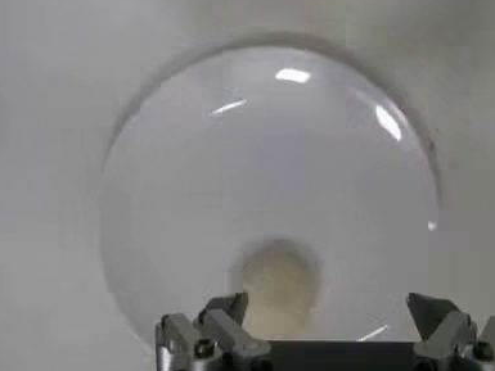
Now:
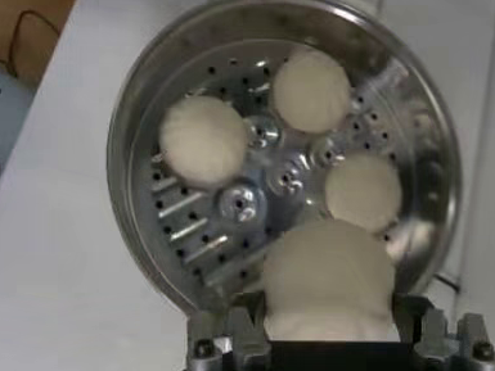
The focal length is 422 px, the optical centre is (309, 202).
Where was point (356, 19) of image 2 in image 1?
out of view
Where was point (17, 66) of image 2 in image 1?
out of view
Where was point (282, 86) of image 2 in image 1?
out of view
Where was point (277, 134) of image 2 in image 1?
out of view
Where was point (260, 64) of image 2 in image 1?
out of view
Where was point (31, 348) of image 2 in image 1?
out of view
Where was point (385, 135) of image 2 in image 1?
out of view
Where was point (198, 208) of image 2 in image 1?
out of view
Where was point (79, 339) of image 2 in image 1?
out of view
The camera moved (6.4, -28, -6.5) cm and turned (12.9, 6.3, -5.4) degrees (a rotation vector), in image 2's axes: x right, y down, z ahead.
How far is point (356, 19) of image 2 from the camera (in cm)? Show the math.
Same point in image 1: out of view, so can't triangulate
Depth: about 37.7 cm
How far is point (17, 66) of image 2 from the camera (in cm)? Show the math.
Same point in image 1: out of view, so can't triangulate
Depth: about 117.0 cm
